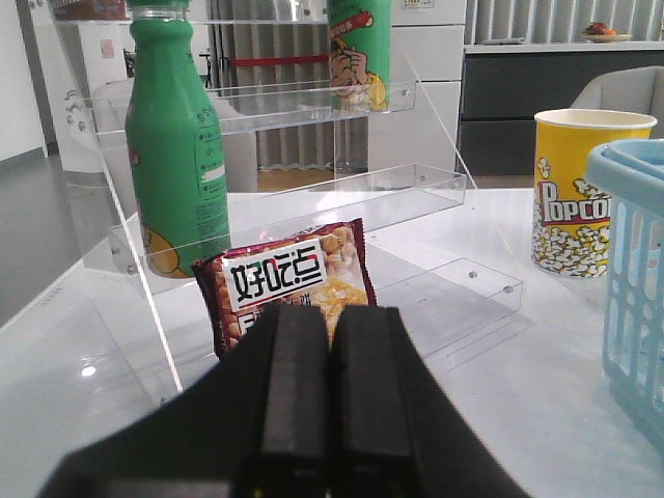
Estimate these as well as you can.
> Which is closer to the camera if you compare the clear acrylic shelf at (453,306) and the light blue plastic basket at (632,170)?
That would be the light blue plastic basket.
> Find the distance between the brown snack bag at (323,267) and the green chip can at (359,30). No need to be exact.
About 26 cm, straight-line.
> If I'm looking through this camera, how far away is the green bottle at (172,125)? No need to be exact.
Looks like 34 cm.
